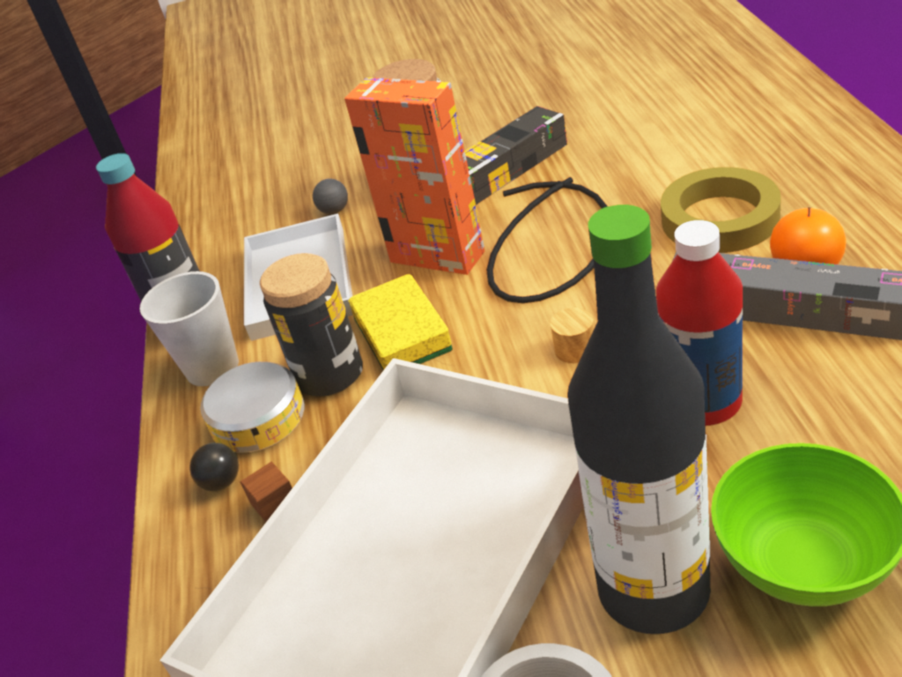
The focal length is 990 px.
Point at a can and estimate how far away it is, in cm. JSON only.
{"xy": [253, 406], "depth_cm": 84.2}
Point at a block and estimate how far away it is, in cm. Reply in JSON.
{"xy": [266, 489], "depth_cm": 77.3}
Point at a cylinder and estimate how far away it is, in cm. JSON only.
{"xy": [571, 333], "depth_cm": 84.1}
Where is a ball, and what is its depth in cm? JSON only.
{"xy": [329, 196], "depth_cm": 109.1}
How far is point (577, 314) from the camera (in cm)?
85.8
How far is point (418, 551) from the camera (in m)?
0.734
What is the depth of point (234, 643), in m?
0.702
